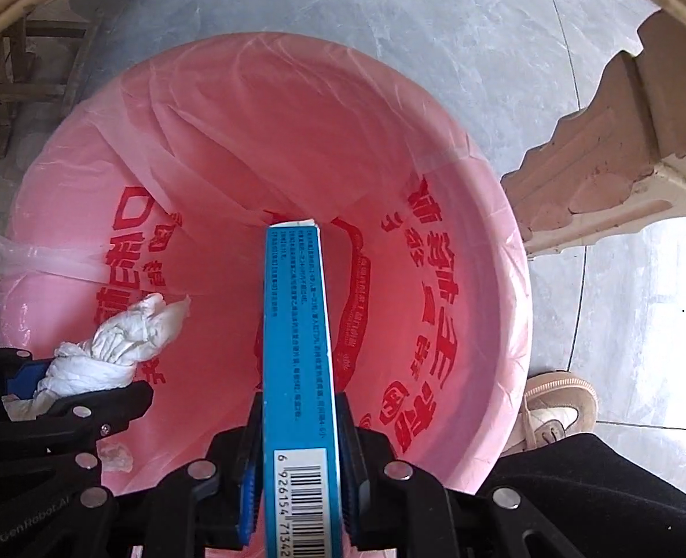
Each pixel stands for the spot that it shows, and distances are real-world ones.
Question: How much distance lies between point (452, 380) and point (228, 187), point to point?
Answer: approx. 7.8 inches

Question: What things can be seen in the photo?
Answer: There is a pink bin with a clear plastic liner, a blue box with a barcode, a crumpled white tissue or cloth, black gripper parts, a shoe and some furniture legs.

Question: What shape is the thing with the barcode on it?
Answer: It is a long, narrow rectangular box.

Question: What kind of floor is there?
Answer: A grey tiled floor

